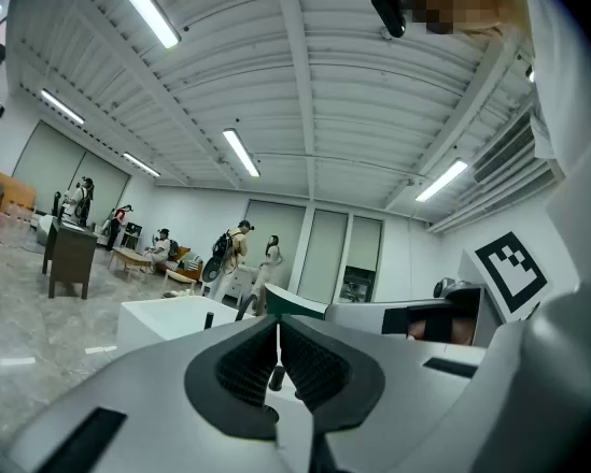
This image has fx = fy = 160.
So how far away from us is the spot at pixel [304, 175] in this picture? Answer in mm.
~3363 mm.
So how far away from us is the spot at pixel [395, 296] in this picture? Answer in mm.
~3247 mm.
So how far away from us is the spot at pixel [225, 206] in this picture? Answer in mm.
~4264 mm.
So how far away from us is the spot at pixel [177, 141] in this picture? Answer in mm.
~2605 mm.
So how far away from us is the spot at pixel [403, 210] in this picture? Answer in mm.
~3435 mm.
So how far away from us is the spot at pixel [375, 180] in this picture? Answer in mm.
~2927 mm.
